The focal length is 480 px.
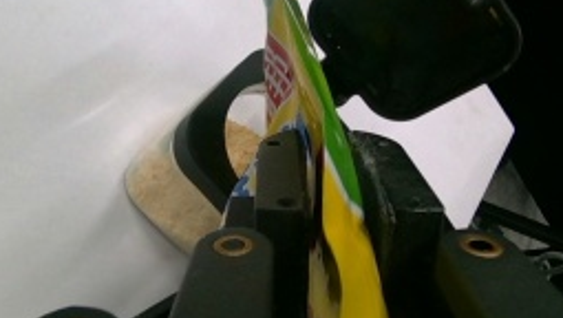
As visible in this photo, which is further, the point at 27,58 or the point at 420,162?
the point at 420,162

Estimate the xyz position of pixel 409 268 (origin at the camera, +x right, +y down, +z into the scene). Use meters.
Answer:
(0.022, 0.019, 0.081)

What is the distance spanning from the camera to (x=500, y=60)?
19.3 cm

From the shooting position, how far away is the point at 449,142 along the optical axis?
41.5 cm

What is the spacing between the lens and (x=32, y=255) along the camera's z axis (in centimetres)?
21.2

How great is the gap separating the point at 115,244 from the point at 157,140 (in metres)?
0.060

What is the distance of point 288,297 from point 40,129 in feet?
0.625

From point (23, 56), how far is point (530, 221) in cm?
146.1

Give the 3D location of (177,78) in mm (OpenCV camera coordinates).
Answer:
(-60, -47, 280)

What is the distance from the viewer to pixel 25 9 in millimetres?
239

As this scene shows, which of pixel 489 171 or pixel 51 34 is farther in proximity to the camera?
pixel 489 171

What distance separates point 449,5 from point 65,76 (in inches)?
7.26

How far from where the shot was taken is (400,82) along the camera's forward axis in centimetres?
21.7

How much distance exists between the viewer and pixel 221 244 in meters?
0.076

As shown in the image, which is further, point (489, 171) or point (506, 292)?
point (489, 171)

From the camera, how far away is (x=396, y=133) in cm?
37.7

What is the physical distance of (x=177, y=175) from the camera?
0.641ft

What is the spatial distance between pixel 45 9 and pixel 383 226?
0.232 m

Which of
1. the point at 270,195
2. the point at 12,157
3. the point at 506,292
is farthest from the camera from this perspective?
the point at 12,157

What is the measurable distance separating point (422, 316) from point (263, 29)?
0.896 ft

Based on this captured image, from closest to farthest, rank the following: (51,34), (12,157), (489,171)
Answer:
(12,157), (51,34), (489,171)

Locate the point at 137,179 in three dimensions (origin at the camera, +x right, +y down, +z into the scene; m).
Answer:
(-0.072, 0.011, 0.238)

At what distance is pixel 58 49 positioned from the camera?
244 mm
